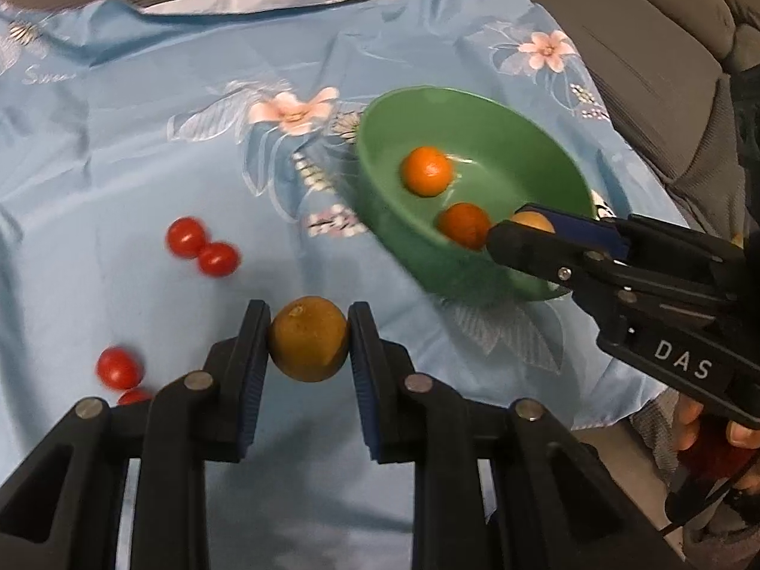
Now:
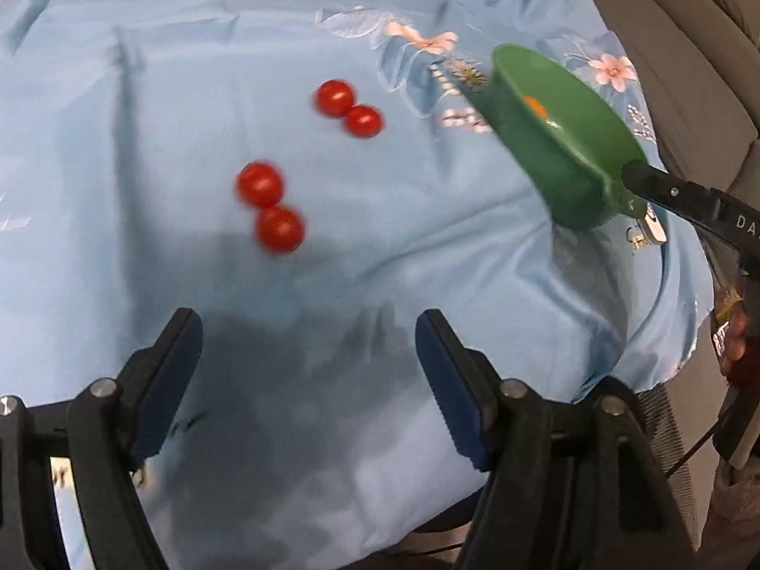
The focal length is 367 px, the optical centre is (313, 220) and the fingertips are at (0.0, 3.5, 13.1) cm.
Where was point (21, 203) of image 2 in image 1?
out of view
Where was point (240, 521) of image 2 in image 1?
out of view
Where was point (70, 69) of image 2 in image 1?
out of view
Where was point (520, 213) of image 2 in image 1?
[408, 331]
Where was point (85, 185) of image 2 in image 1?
out of view
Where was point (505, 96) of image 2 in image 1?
[370, 185]
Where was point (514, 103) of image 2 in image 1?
[376, 196]
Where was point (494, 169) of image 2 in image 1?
[370, 281]
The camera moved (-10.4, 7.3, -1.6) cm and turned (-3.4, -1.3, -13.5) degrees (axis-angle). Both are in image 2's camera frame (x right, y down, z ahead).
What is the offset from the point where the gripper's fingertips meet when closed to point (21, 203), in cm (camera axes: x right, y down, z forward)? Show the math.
Same point in image 1: out of view, so can't triangulate
Depth by eye ≈ 17.9 cm
Right of the camera ≈ -18.6 cm
Down from the camera ≈ -1.1 cm
From the fingertips = (right, down, depth) - fingertips = (-18.6, -1.1, 17.9) - (0.0, 3.5, 13.1) = (-18.6, -4.6, 4.8) cm
Between the fingers? no
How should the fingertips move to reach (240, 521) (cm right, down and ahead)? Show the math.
Same point in image 1: out of view, so can't triangulate
Depth by eye ≈ 11.6 cm
Right of the camera ≈ -3.2 cm
Down from the camera ≈ 13.0 cm
From the fingertips = (right, down, depth) - fingertips = (-3.2, 13.0, 11.6) - (0.0, 3.5, 13.1) = (-3.2, 9.5, -1.5) cm
Between the fingers? no
